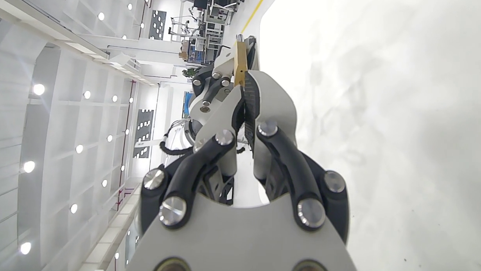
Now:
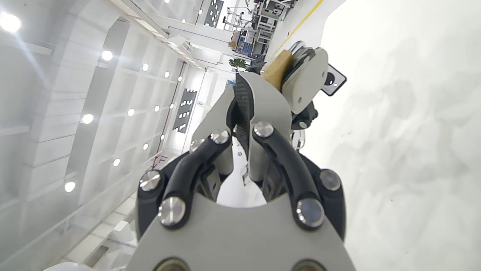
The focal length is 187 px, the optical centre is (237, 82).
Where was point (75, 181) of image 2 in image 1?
[30, 241]
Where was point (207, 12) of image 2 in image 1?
[150, 25]
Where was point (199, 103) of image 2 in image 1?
[158, 121]
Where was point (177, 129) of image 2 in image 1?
[138, 155]
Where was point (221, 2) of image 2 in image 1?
[164, 13]
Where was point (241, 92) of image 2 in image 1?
moved
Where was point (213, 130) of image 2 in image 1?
moved
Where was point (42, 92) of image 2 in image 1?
out of view
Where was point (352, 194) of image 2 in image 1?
hidden
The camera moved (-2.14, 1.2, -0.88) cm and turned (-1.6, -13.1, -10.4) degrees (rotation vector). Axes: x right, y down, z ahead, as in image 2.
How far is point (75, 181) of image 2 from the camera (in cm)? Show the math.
Match in image 1: (30, 241)
Lens distortion: too large to triangulate
Estimated depth ≈ 422.3 cm
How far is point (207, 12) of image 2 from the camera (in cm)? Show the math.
Match in image 1: (150, 25)
Lens distortion: small
Without the rotation = (150, 25) rotated by (1.6, 13.1, 10.4) degrees = (208, 13)
Shift in x = 208 - 207 = 1 px, too small to triangulate
Estimated depth ≈ 741.3 cm
